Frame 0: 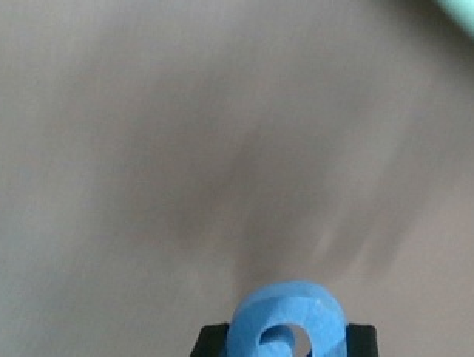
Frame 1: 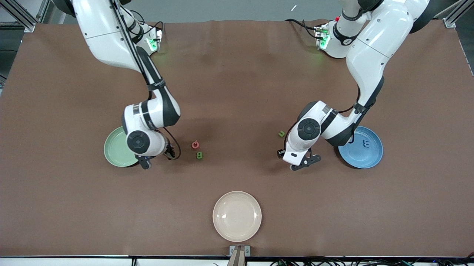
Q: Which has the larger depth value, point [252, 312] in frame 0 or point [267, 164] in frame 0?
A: Point [267, 164] in frame 0
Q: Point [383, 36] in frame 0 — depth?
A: 16.9cm
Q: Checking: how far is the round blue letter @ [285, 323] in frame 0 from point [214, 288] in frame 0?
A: 3.4cm
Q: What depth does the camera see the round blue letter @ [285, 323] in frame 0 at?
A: 15.8cm
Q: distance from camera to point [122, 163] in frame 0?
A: 17.2cm
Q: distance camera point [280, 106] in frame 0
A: 17.2cm
